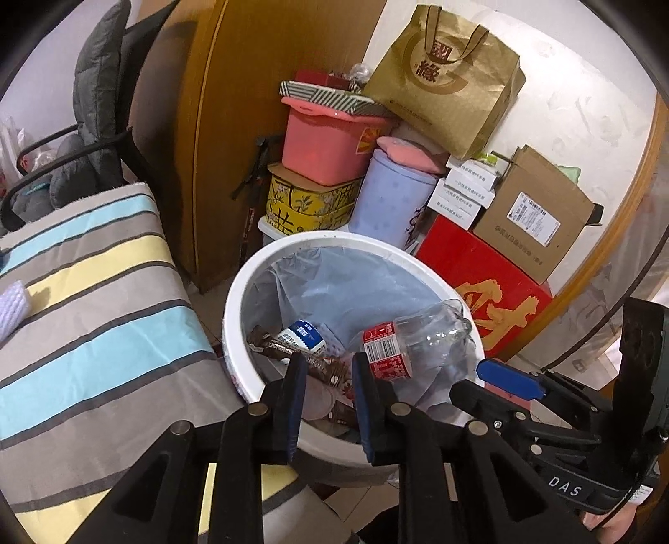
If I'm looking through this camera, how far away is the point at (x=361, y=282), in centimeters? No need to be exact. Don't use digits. Thirty-two centimetres
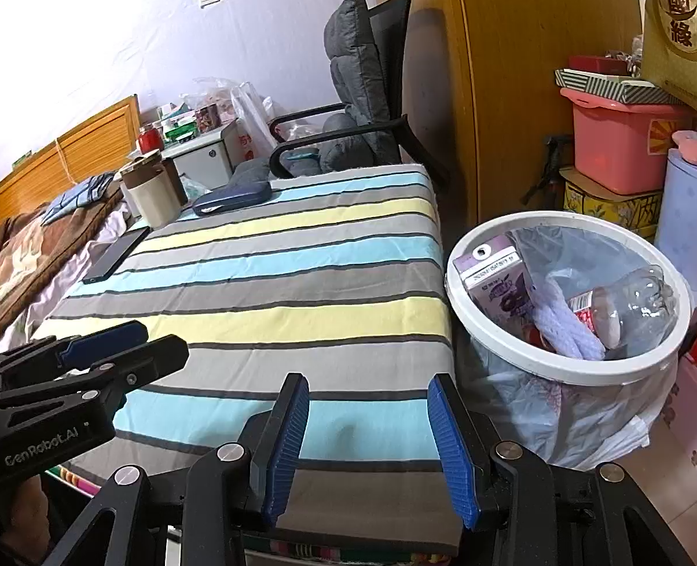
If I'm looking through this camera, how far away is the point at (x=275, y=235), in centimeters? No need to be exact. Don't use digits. Forty-five centimetres
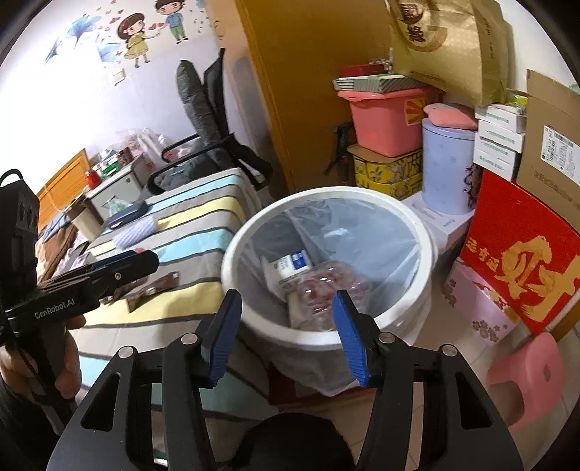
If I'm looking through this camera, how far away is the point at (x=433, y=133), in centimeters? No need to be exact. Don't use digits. Forty-three centimetres
